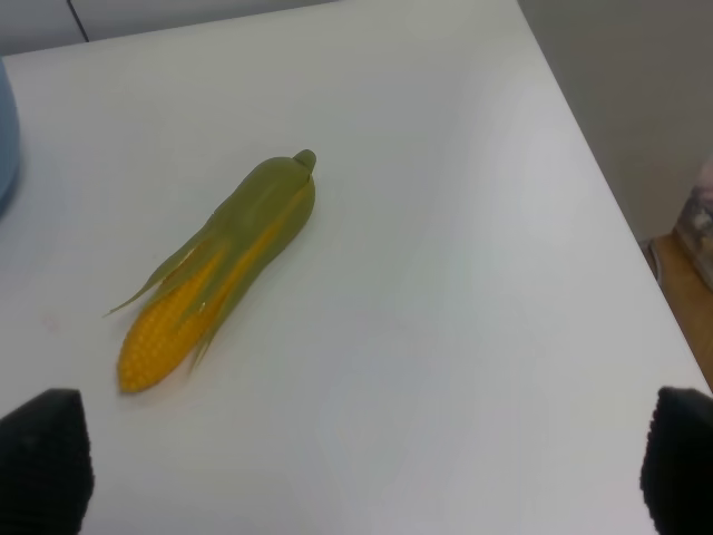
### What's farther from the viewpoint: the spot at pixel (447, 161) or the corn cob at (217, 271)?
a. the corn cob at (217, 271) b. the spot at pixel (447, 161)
b.

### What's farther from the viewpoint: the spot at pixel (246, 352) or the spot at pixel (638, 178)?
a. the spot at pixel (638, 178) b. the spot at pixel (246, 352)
a.

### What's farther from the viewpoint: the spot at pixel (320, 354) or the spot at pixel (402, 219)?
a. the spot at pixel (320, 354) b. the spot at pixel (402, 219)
b.

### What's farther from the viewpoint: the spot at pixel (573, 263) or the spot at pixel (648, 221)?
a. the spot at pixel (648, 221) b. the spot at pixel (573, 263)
a.

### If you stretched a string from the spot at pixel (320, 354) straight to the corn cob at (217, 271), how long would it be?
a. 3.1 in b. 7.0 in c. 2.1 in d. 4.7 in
a.

